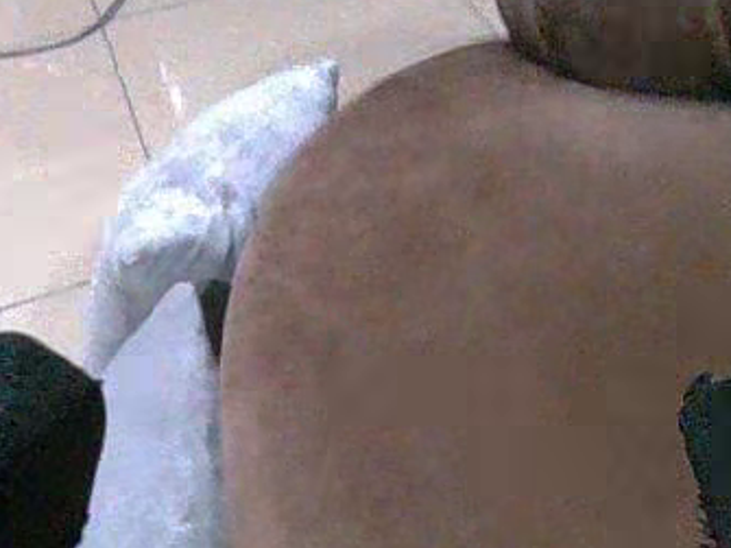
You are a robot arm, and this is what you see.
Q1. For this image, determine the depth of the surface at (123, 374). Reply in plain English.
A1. Around 57.4 cm.

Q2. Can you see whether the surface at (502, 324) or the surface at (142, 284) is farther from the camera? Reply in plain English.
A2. The surface at (142, 284) is farther.

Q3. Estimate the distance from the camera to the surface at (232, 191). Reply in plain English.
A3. Somewhere near 65.1 cm.

